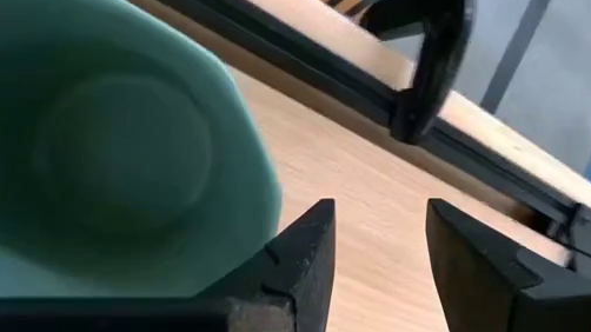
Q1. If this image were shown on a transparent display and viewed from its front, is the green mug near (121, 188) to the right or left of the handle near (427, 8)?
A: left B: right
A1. A

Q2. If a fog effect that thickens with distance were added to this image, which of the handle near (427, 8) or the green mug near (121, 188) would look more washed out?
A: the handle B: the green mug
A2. A

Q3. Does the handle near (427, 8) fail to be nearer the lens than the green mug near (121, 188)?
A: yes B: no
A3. A

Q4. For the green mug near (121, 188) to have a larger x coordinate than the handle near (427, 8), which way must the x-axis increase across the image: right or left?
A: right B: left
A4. B

